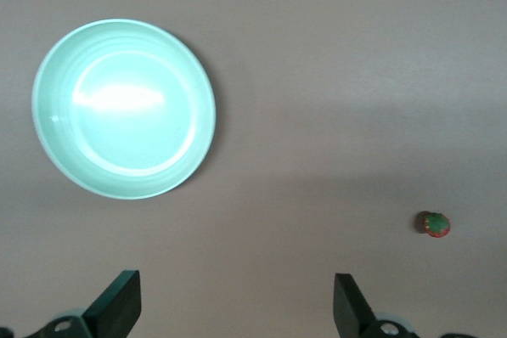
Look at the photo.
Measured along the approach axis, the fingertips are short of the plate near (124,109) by 23 cm.
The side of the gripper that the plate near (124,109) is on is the left.
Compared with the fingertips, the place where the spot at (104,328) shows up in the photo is lower.
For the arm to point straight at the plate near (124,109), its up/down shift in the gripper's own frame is 11 cm up.
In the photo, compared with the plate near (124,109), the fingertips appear lower.
